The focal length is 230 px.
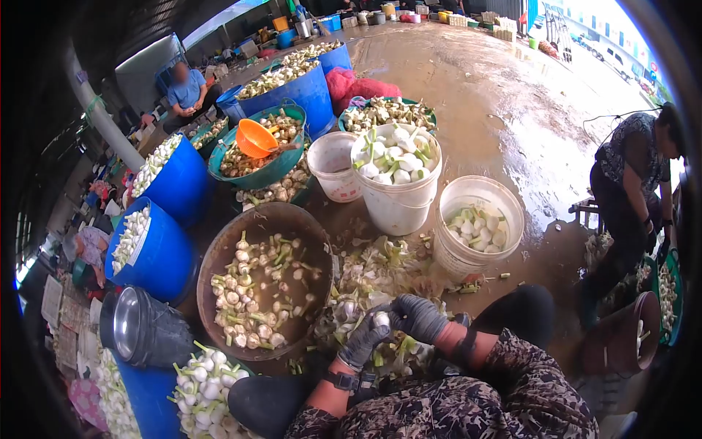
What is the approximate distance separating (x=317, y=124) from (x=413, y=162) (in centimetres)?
83.8

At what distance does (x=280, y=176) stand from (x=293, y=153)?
118 millimetres

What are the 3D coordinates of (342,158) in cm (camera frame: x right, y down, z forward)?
(-5.3, -32.7, 110.5)

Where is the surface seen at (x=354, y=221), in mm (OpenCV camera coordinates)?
(7, -12, 1005)

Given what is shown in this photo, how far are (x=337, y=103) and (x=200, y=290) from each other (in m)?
1.370

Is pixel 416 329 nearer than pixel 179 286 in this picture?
Yes

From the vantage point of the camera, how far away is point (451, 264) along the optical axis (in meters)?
0.680

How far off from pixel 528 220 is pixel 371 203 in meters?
0.755

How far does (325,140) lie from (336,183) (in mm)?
225

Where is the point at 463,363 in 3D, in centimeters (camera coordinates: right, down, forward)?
(20.6, 25.9, 32.0)

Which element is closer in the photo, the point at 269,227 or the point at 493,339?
the point at 493,339

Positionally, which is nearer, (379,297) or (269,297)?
(379,297)

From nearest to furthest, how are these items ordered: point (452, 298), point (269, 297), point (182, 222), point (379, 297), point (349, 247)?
point (379, 297), point (452, 298), point (269, 297), point (349, 247), point (182, 222)

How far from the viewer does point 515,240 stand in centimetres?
56.1

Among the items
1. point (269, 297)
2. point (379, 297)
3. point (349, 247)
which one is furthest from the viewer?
point (349, 247)

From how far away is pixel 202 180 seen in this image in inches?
44.43

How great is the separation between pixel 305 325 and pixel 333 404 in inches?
18.20

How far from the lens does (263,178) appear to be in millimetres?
868

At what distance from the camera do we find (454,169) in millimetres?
1056

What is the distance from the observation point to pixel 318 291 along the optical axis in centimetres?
81.3

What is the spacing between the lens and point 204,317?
723 mm

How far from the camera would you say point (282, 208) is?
940 millimetres

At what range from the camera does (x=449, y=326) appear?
368 millimetres
